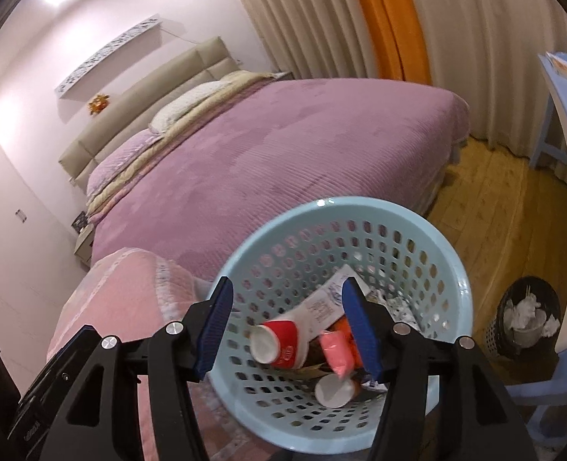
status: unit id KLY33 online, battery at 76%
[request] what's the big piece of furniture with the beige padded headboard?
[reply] it's a bed.
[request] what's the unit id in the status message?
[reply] it's KLY33
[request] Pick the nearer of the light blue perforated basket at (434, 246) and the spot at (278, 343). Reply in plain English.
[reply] Of the light blue perforated basket at (434, 246) and the spot at (278, 343), the camera is closer to the light blue perforated basket.
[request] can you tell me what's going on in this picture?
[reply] a gripper is hovering over a round, light-coloured basket with holes in it that holds a few small items, in a bedroom with a purple-covered bed behind it.
